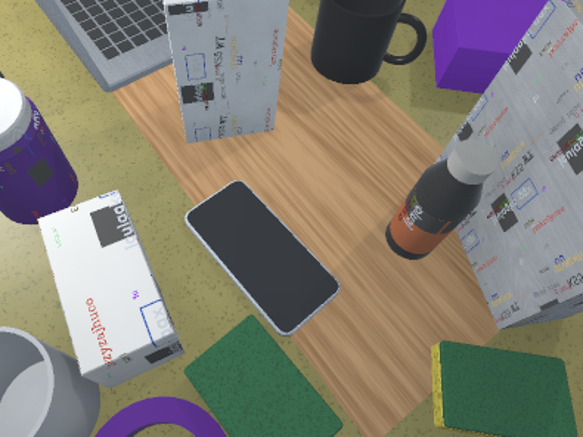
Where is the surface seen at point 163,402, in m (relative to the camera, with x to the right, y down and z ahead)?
(-0.097, 0.137, 0.328)

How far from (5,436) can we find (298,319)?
24.2 centimetres

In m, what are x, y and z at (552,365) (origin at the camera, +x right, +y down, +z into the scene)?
(0.205, 0.116, 0.376)

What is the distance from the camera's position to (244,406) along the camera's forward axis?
1.053ft

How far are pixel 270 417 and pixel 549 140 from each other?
273 mm

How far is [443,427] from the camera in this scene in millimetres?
355

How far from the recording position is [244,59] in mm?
379

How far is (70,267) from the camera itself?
0.311 m

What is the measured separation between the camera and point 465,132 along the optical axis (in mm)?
411

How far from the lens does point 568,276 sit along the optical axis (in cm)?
32.3

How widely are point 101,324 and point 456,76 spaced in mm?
451

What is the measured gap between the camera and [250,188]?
0.438 meters

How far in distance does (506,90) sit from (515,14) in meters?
0.227

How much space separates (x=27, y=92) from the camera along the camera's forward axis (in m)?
0.471

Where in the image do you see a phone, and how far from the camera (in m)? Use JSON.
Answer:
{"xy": [263, 257], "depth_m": 0.406}
